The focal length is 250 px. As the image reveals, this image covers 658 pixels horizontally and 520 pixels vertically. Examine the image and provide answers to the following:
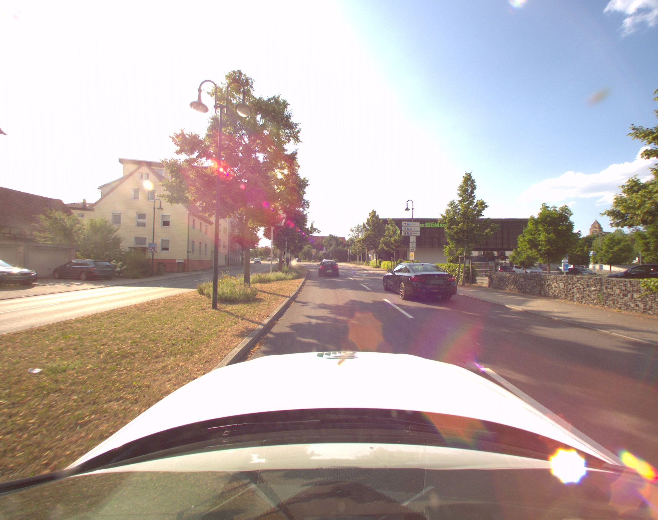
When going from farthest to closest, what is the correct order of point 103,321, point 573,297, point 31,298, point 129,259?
point 129,259 > point 31,298 > point 573,297 > point 103,321

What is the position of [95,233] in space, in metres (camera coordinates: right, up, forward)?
(-20.55, 2.10, 21.20)

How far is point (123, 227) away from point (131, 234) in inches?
38.8

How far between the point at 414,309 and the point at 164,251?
3034 centimetres

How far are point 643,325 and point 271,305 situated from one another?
8.92m

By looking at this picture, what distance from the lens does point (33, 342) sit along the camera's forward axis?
13.5 feet

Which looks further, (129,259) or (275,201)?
(129,259)

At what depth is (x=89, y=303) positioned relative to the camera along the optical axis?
8.92 m

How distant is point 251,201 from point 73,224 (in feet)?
72.3

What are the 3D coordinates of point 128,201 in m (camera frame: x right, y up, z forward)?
(-23.02, 6.26, 27.66)

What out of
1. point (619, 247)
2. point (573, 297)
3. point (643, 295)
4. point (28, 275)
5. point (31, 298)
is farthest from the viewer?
point (619, 247)

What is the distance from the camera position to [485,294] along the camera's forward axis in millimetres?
10086

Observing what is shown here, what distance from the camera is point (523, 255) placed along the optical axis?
3293cm

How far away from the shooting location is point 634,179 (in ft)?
19.6

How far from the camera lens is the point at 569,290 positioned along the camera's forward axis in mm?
8285

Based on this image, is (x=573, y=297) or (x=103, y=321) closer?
(x=103, y=321)

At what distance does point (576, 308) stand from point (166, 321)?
10.9m

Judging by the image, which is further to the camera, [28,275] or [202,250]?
[202,250]

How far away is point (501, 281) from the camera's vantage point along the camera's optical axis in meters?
11.5

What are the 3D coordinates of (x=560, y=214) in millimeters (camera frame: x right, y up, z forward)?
(15533, 2939, 16860)

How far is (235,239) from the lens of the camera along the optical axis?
62373 mm

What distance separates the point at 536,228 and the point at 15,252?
1458 inches

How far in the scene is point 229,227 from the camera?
2049 inches
